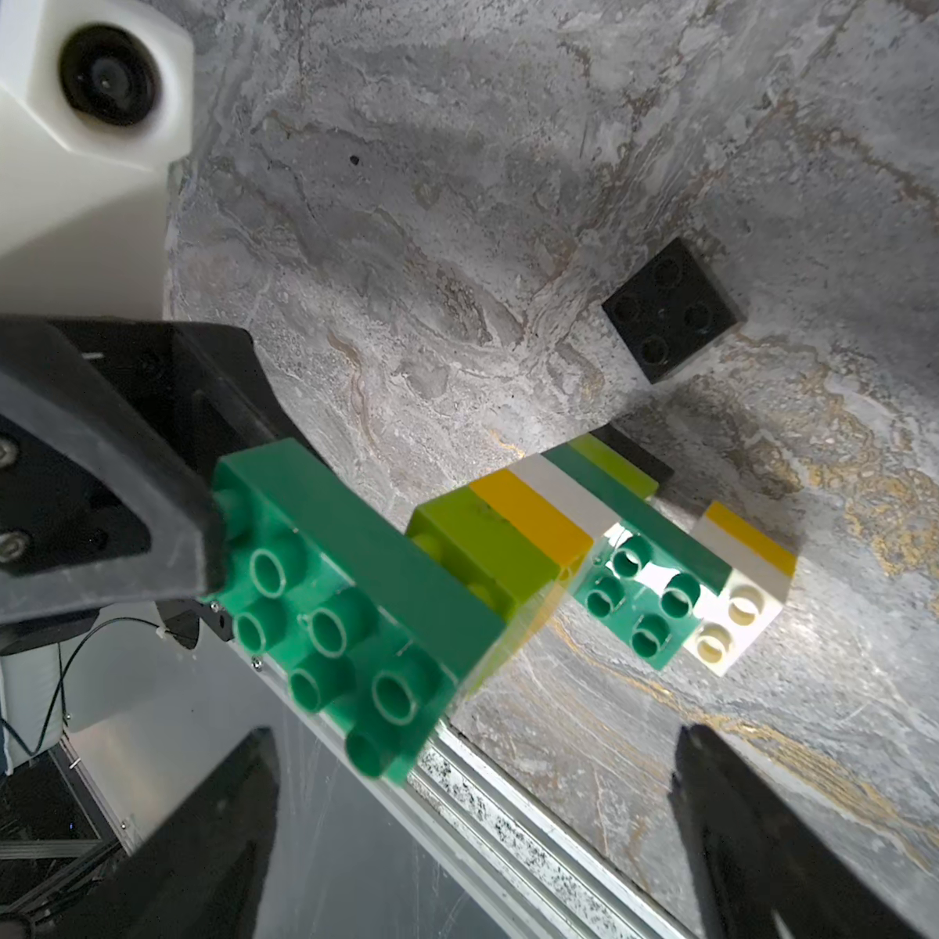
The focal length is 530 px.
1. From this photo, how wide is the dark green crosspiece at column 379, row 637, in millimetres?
33
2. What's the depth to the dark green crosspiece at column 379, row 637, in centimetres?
9.5
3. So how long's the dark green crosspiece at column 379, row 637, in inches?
2.1
